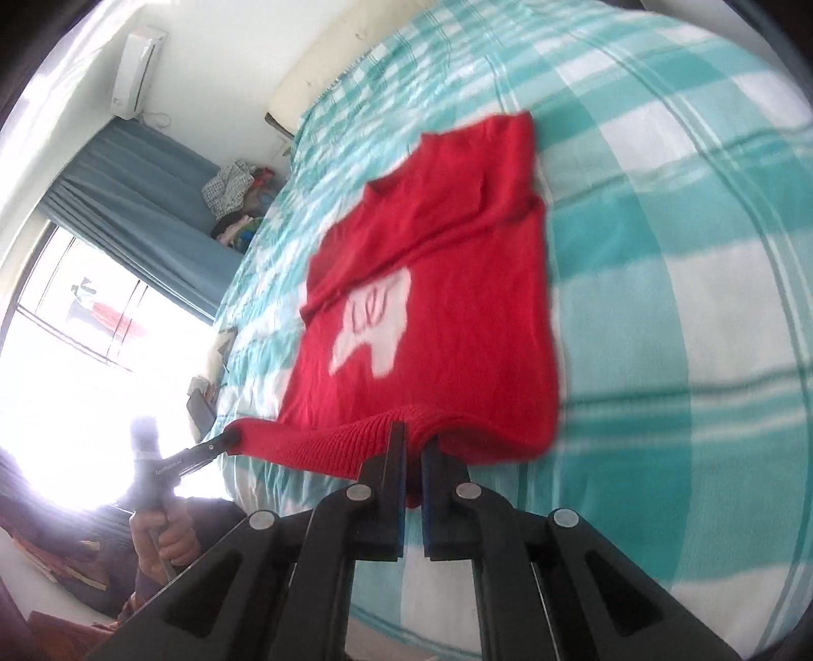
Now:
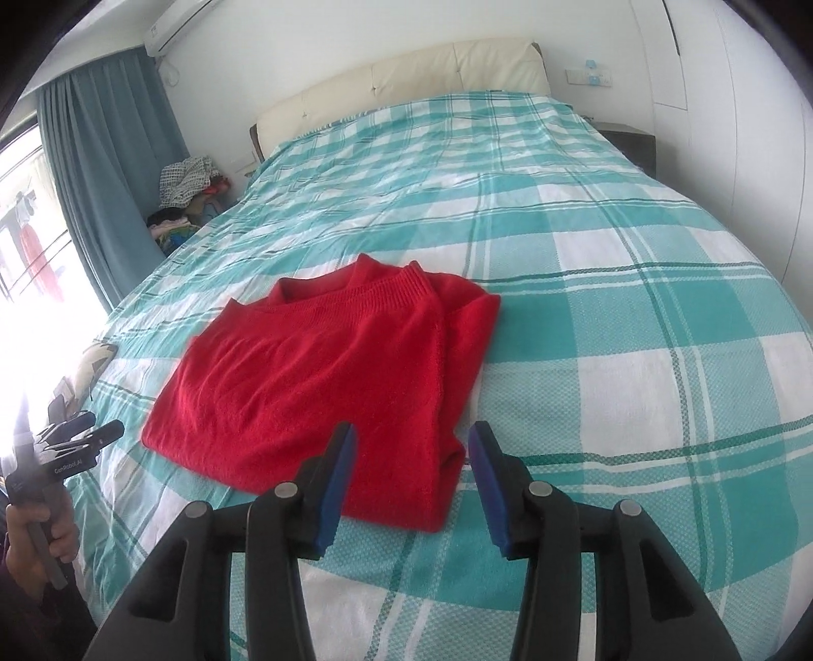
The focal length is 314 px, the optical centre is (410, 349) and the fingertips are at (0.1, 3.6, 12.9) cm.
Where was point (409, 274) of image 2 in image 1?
[464, 129]
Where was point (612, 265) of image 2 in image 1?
[601, 69]
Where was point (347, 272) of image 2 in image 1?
[417, 151]
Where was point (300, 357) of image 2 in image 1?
[410, 214]
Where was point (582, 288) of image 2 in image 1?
[587, 91]
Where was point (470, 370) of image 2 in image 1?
[526, 155]
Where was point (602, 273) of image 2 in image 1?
[597, 77]
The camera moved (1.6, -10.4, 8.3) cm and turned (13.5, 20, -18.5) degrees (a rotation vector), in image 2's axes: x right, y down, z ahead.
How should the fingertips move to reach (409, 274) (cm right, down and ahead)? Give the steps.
In image 1: (464, 129)
Lens distortion: too large to triangulate
Depth by eye ≈ 30.6 cm
Right of the camera ≈ -0.1 cm
Down from the camera ≈ -7.5 cm
From the fingertips = (right, down, depth) − fingertips = (-0.1, -7.5, 30.6) − (0.1, 3.6, 12.9) = (-0.2, -11.1, 17.7) cm
Between the fingers? no
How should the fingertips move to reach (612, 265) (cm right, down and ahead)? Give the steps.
In image 1: (601, 69)
Lens distortion: too large to triangulate
Depth by eye ≈ 24.5 cm
Right of the camera ≈ 19.0 cm
Down from the camera ≈ -8.0 cm
From the fingertips = (right, down, depth) − fingertips = (19.0, -8.0, 24.5) − (0.1, 3.6, 12.9) = (18.9, -11.6, 11.6) cm
Between the fingers? no
